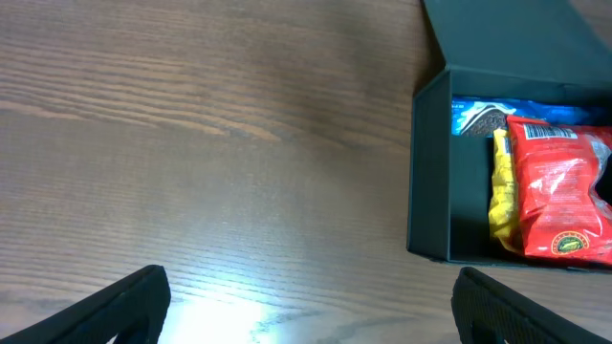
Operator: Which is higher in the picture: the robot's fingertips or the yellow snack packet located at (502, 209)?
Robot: In the picture, the yellow snack packet located at (502, 209) appears higher than the robot's fingertips.
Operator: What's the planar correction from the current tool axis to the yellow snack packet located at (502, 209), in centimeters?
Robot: Move the gripper 20.6 centimeters right and 10.6 centimeters down.
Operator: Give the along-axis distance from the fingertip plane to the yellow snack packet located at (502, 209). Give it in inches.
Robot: Approximately 8.1 inches.
